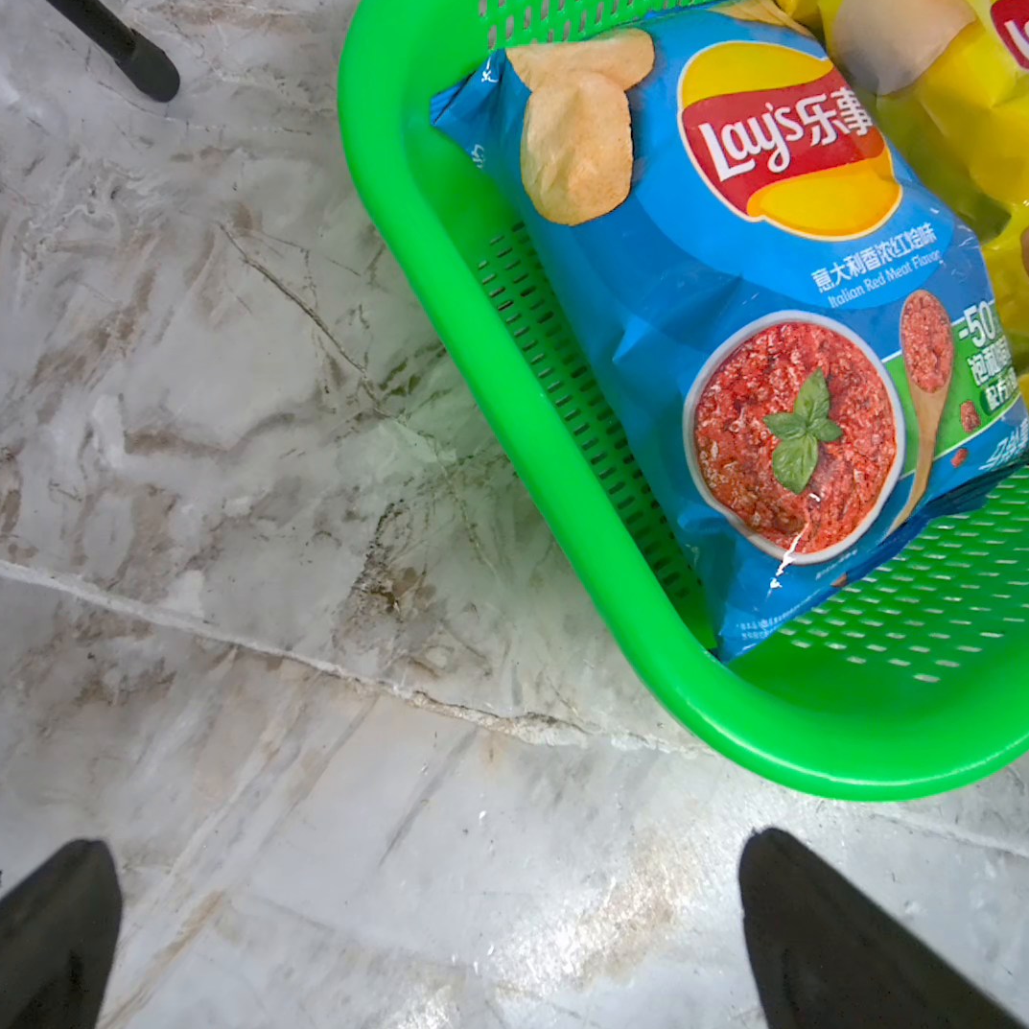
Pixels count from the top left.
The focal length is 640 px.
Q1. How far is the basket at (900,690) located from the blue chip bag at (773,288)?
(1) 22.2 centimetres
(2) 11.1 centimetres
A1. 2

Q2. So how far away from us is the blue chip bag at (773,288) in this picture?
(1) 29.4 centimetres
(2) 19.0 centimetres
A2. 2

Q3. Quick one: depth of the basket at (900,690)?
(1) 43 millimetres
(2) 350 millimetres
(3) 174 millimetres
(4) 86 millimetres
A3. 3

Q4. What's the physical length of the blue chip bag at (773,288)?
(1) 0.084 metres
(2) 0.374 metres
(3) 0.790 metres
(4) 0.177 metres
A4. 4

